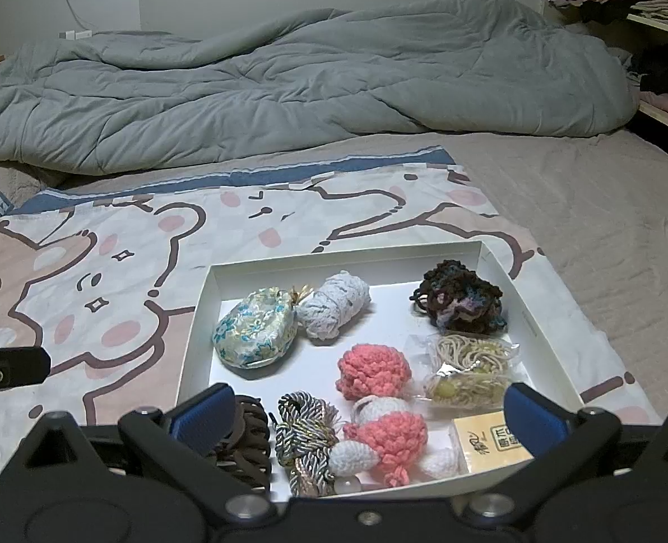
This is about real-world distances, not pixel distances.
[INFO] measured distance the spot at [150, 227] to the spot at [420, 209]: 41.3 cm.
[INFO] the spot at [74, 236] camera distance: 59.5 cm.
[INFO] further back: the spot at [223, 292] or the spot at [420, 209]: The spot at [420, 209].
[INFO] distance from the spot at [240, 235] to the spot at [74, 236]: 29.8 cm.
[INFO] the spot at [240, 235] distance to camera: 58.4 cm.
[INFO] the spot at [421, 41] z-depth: 101.3 cm.
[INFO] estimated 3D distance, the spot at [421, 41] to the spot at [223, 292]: 92.9 cm.
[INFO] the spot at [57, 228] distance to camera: 61.9 cm.
